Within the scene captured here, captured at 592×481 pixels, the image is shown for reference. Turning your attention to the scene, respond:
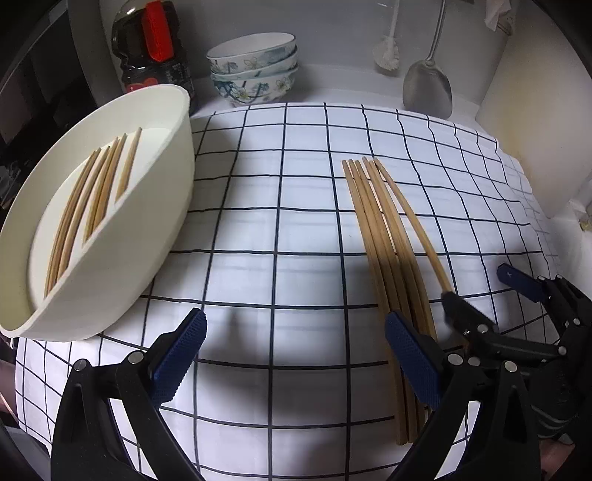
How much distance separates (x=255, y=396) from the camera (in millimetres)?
113

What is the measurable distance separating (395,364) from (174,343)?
0.419 feet

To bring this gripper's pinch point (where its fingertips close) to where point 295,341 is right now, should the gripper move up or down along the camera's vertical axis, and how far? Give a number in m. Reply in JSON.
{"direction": "down", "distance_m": 0.023}

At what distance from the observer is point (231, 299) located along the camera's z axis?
0.143 metres

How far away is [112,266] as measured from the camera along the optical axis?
91 mm

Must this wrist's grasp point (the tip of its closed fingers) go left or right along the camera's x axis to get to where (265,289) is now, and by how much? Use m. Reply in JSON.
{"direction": "left", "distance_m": 0.020}

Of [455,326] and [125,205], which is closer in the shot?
[125,205]

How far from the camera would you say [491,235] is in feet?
0.565

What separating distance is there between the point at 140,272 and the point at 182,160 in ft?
0.261

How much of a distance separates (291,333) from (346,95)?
0.355 m

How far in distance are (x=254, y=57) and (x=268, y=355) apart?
0.278 metres

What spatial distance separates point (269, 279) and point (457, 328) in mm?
132

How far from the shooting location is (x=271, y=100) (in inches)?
9.68

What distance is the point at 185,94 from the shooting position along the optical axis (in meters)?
0.138

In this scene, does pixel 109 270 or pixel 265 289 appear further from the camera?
pixel 265 289

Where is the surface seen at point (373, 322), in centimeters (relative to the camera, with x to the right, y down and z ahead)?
(5.1, 4.9, 13.8)

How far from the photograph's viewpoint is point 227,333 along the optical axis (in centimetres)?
13.2

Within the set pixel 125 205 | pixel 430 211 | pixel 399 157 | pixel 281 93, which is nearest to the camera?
pixel 125 205

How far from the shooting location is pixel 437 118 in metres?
0.233

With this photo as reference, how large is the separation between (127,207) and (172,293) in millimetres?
77

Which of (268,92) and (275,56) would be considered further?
(268,92)

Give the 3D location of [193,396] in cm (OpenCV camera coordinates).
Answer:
(-6.4, 9.3, 10.9)

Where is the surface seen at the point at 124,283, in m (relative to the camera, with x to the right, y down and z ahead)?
(-0.102, 0.021, 0.106)

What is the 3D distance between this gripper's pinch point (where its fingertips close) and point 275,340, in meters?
0.026

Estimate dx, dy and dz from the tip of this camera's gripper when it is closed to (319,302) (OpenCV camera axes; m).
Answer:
(0.015, 0.001, 0.014)

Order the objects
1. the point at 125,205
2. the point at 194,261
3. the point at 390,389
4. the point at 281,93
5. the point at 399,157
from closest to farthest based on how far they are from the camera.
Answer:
the point at 125,205, the point at 390,389, the point at 194,261, the point at 399,157, the point at 281,93

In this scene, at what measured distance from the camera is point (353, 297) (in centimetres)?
14.6
